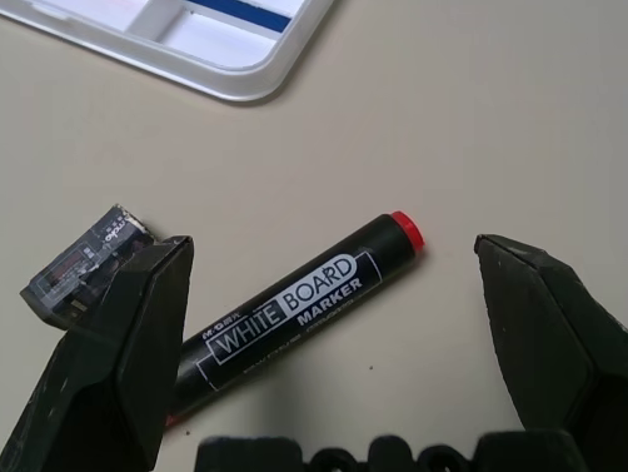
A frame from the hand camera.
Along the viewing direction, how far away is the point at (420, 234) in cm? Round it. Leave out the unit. 17
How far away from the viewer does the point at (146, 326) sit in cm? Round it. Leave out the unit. 9
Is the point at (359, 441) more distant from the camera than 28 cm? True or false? False
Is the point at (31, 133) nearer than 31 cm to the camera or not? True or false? True
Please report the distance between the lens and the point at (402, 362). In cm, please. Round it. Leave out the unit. 15
